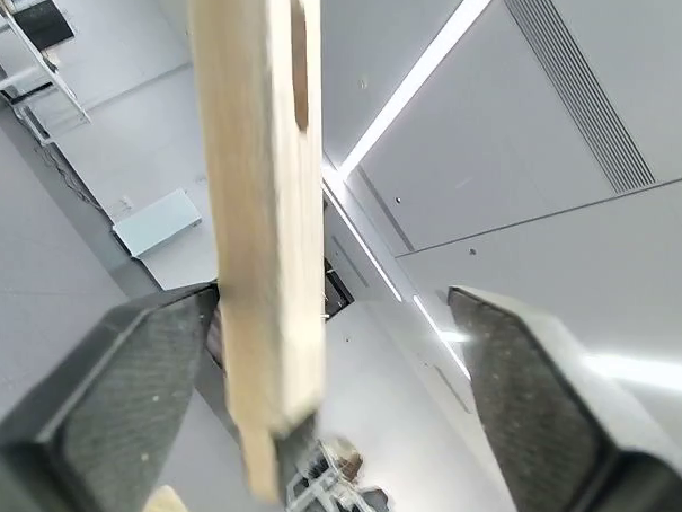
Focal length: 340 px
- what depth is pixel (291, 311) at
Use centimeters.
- 8.9 centimeters.
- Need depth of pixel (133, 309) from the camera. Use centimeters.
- 6.3 centimeters.
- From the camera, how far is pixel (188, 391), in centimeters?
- 7.6 centimeters.
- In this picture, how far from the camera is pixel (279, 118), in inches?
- 3.0 inches.
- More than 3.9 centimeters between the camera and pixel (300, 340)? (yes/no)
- Yes.
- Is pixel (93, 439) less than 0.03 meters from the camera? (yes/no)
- No.
